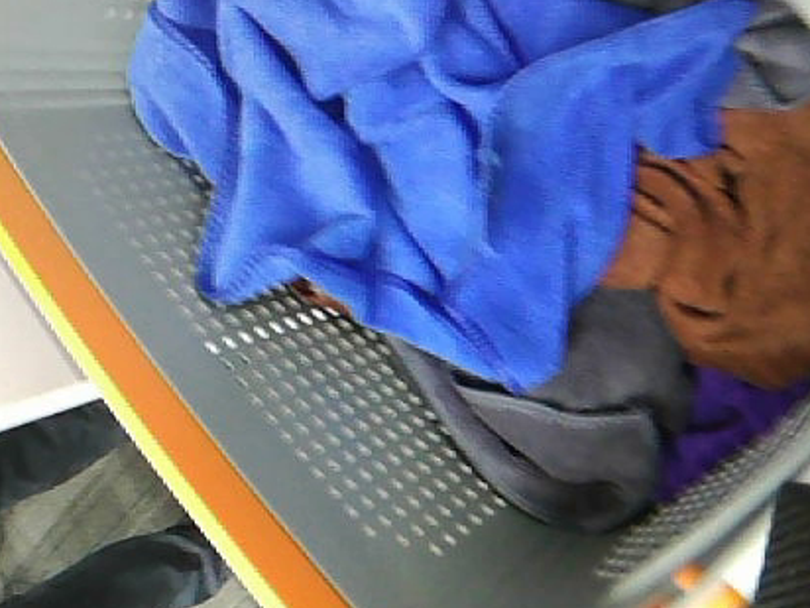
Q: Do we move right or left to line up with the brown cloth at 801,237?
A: right
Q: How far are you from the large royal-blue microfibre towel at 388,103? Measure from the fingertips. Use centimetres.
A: approximately 31.4 centimetres
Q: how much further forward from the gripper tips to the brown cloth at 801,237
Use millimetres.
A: approximately 244 millimetres
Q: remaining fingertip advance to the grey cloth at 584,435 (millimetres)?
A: approximately 244 millimetres
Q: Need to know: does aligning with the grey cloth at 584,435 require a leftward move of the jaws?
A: no
